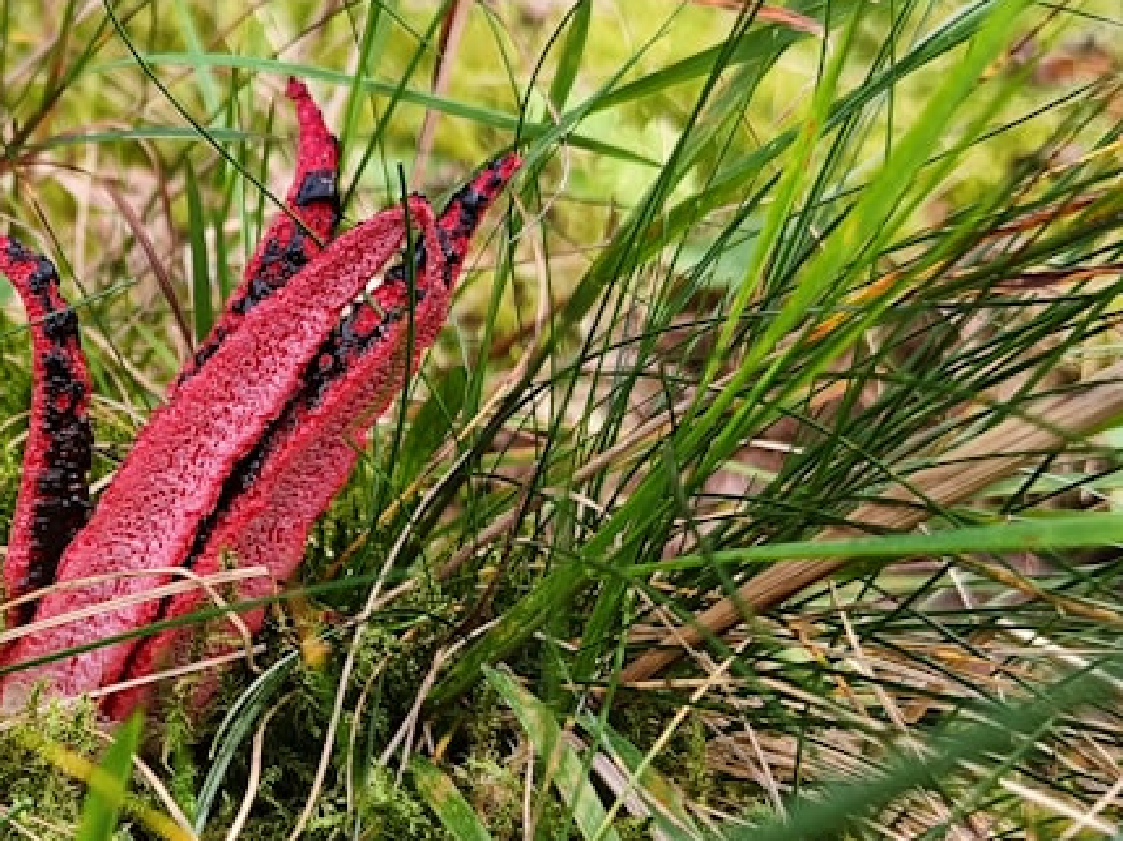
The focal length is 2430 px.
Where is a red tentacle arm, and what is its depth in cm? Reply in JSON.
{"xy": [45, 421], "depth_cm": 26.1}
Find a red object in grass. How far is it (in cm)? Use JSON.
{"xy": [218, 432], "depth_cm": 25.6}
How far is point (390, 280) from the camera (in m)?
0.253
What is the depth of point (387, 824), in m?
0.262
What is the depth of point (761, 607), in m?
0.269
